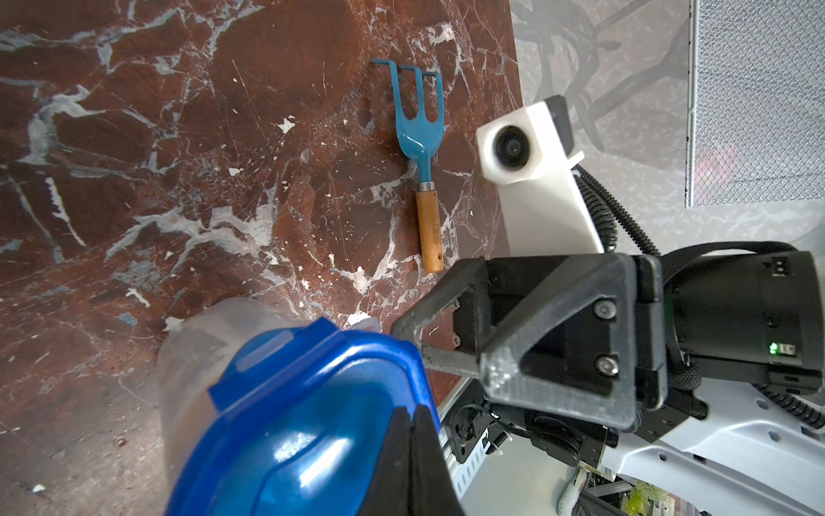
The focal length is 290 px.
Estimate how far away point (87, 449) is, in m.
0.148
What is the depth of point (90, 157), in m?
0.145
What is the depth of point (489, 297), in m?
0.173
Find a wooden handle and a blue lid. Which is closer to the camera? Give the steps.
Wooden handle: at (425, 198), depth: about 29.1 cm
Blue lid: at (307, 393), depth: about 7.6 cm
Comparison: 7.6 < 29.1
Closer: blue lid
